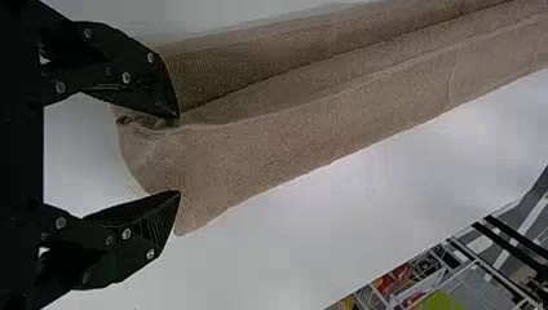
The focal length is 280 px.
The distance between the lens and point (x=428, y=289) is 209.0 cm.
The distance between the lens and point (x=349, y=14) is 25.9 cm.
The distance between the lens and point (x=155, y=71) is 16.9 cm.
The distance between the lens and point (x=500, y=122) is 52.6 cm.
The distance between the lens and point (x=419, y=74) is 33.5 cm.
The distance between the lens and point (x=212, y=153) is 24.8 cm.
